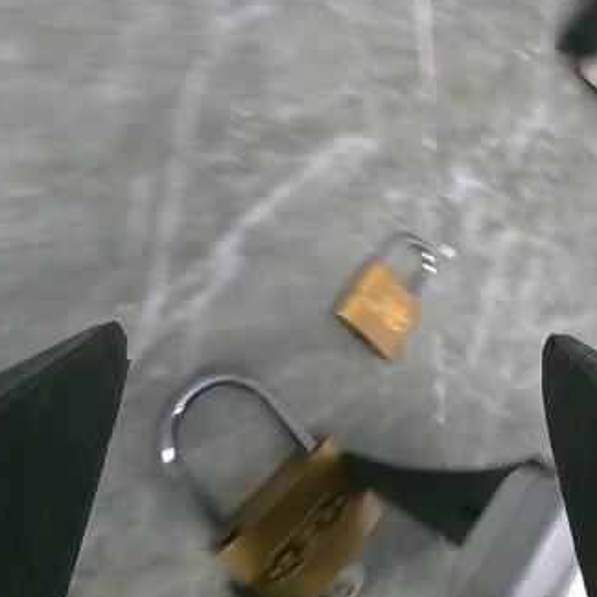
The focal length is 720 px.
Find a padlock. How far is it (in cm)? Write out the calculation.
Pixel: (299, 531)
Edge pixels: (174, 400), (342, 568)
Apparent size = sqrt((342 - 174)^2 + (568 - 400)^2) = 238 px
Actual size: about 10.1 cm
Depth = focal length * actual size / apparent size = 720 * 10.1 / 238 = 30.6 cm
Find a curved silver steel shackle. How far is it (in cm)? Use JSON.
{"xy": [175, 408], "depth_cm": 29.0}
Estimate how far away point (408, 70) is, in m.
0.35
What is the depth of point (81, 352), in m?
0.13
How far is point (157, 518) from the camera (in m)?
0.29
